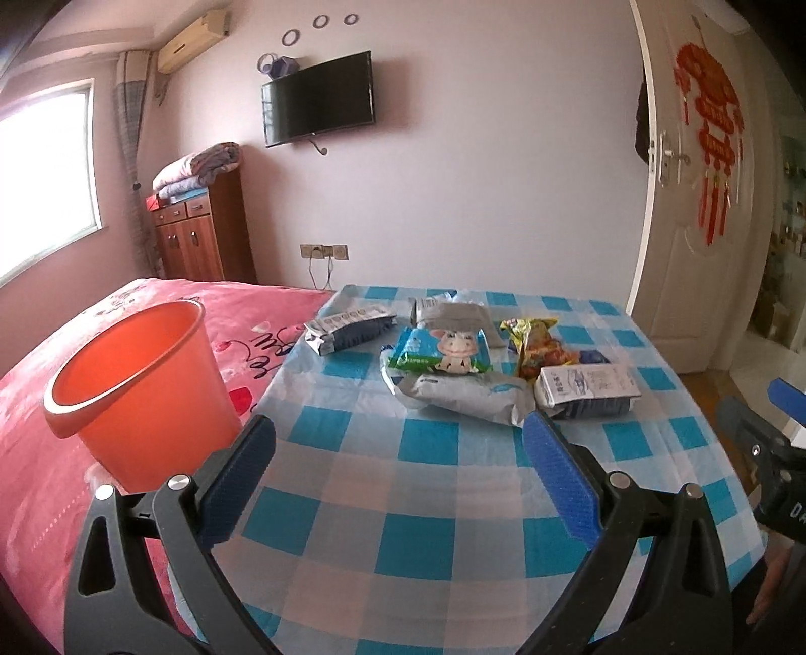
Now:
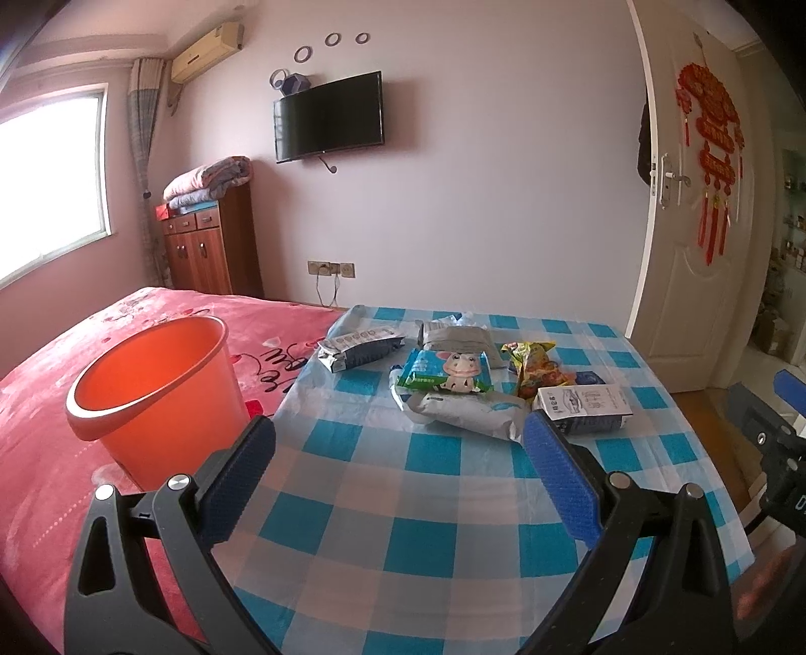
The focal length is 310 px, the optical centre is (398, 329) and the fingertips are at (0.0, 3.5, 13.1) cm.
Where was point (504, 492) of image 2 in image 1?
[506, 482]
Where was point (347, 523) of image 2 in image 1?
[336, 520]
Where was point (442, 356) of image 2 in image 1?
[436, 335]
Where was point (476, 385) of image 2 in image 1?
[473, 365]
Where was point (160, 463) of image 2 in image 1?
[140, 456]
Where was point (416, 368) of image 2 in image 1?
[409, 348]
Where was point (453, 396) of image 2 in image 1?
[448, 377]
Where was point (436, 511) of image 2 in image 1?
[432, 505]
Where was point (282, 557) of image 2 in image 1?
[267, 558]
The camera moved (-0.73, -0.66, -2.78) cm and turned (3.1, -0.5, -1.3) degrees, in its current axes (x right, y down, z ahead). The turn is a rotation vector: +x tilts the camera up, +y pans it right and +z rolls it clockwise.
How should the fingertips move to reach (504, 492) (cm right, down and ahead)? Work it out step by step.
In image 1: (506, 482)
Lens distortion: too large to triangulate
Depth: about 25.7 cm
Right of the camera: about 10.2 cm
Down from the camera: about 15.8 cm
Offset = (right, down, depth) - fingertips = (10.2, 15.8, 25.7) - (0.0, 3.5, 13.1) = (10.2, 12.3, 12.6) cm
Is that point where the fingertips would close? no
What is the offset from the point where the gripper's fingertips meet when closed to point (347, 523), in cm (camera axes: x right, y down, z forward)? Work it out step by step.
In image 1: (336, 520)
Lens distortion: too large to triangulate
Depth: about 23.1 cm
Right of the camera: about -4.5 cm
Down from the camera: about 17.1 cm
Offset = (right, down, depth) - fingertips = (-4.5, 17.1, 23.1) - (0.0, 3.5, 13.1) = (-4.5, 13.6, 10.0) cm
Is that point where the fingertips would close? no
